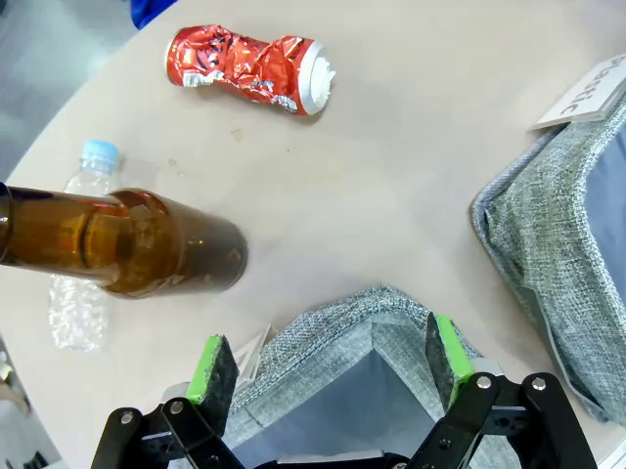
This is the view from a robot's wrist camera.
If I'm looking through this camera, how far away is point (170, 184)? Close to 268mm.
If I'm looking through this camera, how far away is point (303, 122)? Close to 257mm.
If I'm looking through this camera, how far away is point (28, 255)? Close to 100mm.
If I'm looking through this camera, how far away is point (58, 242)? Close to 108mm.
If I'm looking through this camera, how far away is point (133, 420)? Close to 86mm.
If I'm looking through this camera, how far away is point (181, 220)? Close to 169mm.
